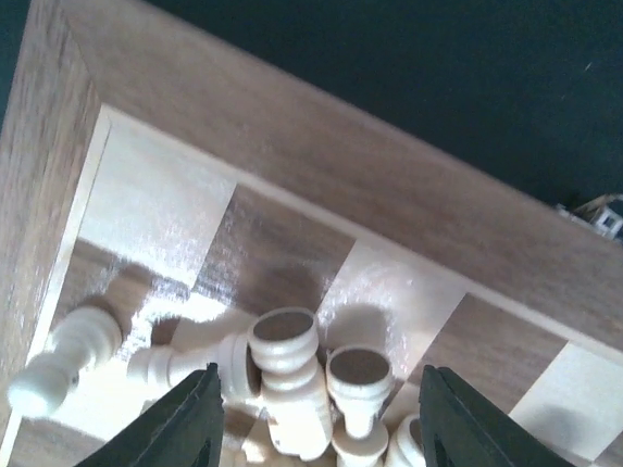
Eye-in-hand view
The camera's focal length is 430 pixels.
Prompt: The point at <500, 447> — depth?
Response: 5.7 cm

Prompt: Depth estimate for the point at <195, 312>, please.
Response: 10.8 cm

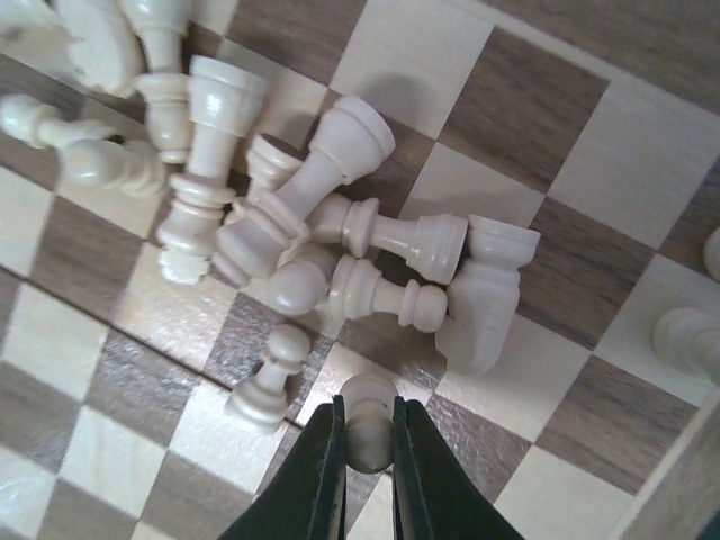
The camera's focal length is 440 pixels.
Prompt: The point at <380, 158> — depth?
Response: 10.1 cm

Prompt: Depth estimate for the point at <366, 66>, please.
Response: 11.0 cm

